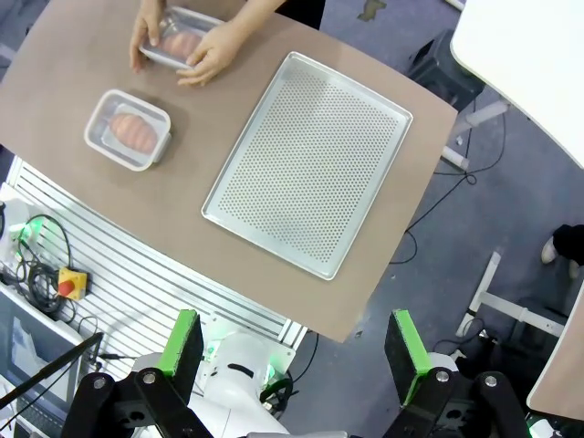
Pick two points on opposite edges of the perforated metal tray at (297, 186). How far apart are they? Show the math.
Physical size ≈ 30.9 cm
Opposite edges: (243, 130), (373, 198)
Size in pixels = √((373 − 243)² + (198 − 130)²) = 147 px
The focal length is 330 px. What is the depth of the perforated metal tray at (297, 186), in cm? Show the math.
Depth = focal length × physical size ÷ size in pixels = 330 × 30.9 ÷ 147 = 69.4 cm
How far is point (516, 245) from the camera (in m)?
1.620
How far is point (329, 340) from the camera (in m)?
1.607
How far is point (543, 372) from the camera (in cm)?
85.7
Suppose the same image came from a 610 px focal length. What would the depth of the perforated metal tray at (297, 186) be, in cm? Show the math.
Depth = focal length × physical size ÷ size in pixels = 610 × 30.9 ÷ 147 = 128.2 cm
